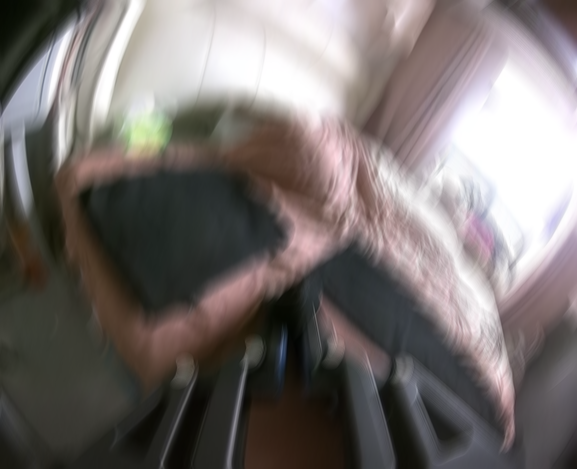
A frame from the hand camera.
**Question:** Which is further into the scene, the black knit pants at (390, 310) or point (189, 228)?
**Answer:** The black knit pants at (390, 310).

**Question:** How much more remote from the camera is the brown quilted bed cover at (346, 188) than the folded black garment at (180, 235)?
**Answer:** 387 millimetres.

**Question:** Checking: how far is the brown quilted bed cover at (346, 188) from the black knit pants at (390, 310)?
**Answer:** 379 millimetres.

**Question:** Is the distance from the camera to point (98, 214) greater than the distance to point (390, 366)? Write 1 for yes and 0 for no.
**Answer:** 0

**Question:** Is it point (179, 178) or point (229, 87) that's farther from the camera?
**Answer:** Point (229, 87).

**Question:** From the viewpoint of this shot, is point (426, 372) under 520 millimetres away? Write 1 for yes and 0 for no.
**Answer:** 1

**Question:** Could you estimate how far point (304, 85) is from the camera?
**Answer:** 774 millimetres.

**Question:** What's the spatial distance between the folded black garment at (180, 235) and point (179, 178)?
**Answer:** 132 millimetres.

